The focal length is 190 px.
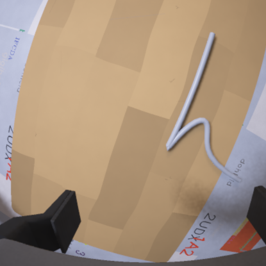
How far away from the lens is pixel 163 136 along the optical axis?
194 millimetres

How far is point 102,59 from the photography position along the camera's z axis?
0.591 ft

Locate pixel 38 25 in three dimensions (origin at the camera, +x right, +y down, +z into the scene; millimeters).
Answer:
(-114, -126, 174)

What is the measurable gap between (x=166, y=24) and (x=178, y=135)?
0.12 metres

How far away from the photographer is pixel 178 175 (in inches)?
8.01

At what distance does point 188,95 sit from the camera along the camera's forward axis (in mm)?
179

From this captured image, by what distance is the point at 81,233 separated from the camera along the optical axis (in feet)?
0.78

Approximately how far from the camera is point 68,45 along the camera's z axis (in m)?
0.18

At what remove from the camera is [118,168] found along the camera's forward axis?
0.678ft

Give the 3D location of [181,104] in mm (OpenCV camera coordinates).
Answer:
(50, -30, 185)

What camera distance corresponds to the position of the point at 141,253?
0.782ft

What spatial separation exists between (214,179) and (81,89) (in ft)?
0.60

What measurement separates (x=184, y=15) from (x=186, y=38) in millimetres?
26

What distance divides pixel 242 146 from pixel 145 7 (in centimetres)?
19.0

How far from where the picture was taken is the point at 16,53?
0.604ft

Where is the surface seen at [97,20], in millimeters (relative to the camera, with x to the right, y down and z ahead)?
(-39, -119, 170)

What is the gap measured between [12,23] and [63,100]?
0.13 m
